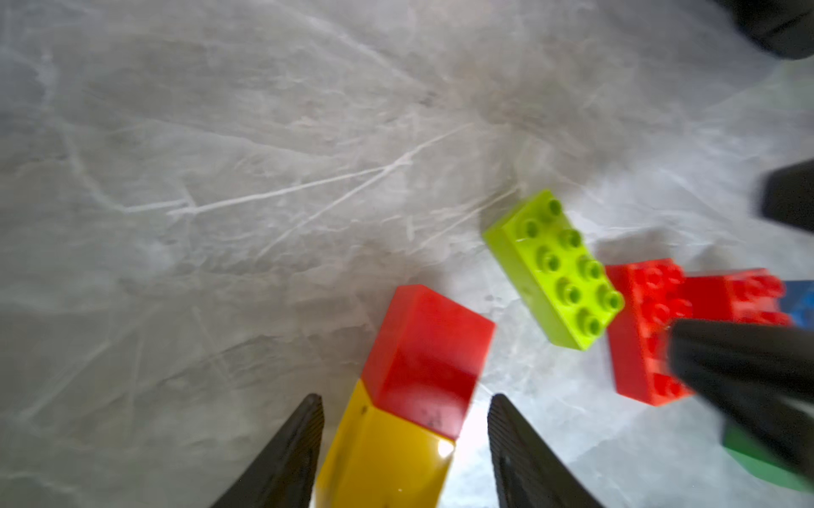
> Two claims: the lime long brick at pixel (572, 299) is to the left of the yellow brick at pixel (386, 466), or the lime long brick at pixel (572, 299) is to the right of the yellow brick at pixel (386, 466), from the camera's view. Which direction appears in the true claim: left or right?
right
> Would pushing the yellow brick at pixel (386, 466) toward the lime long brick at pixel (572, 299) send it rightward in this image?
yes
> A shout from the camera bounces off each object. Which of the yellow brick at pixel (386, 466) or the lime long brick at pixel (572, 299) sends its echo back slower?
the lime long brick
